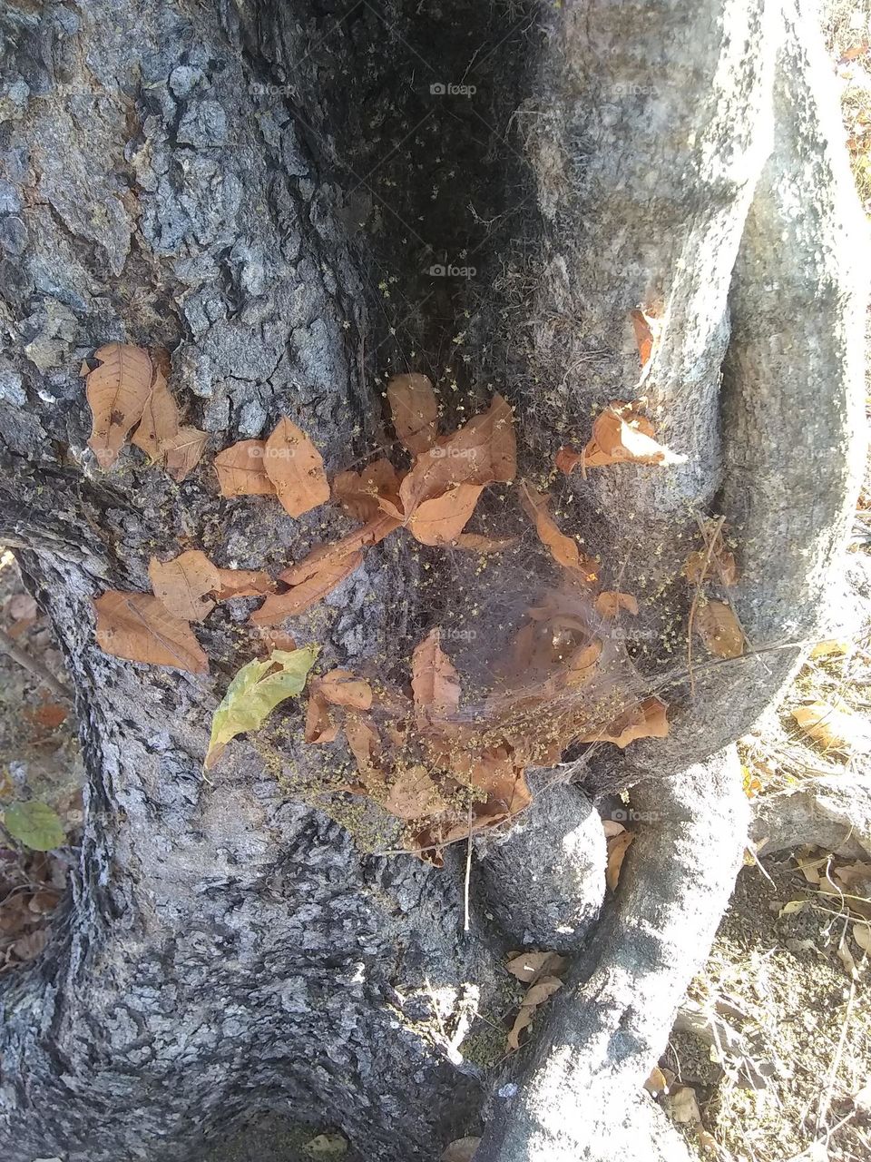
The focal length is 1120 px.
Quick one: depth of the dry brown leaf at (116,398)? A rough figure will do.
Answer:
550 millimeters
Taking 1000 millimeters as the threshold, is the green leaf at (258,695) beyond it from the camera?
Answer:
no
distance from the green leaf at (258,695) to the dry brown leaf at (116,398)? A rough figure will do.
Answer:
190 millimeters
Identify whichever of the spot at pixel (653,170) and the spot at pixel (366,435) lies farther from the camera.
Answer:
the spot at pixel (366,435)
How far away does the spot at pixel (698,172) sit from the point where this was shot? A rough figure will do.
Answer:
494 millimeters
